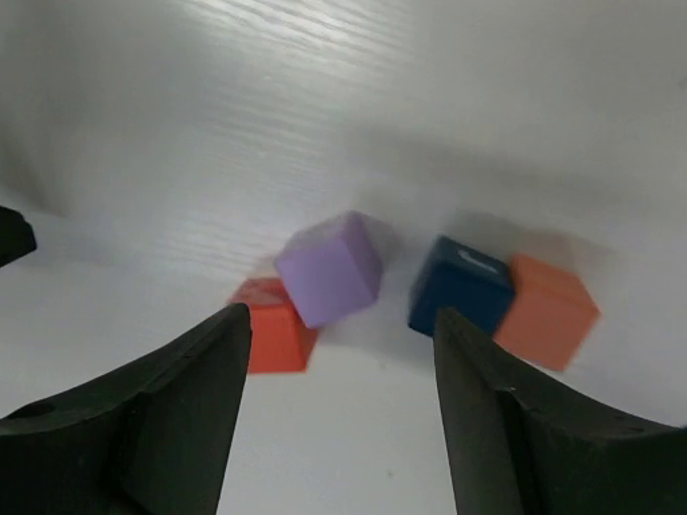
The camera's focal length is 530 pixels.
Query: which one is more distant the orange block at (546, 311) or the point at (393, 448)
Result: point at (393, 448)
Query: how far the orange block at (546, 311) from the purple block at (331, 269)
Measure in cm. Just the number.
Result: 7.8
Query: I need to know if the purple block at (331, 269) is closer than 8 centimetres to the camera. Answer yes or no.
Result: No
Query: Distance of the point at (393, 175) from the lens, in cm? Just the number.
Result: 20.5
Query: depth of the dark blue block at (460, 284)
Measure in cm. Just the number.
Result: 18.6
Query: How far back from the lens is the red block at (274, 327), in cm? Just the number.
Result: 20.5
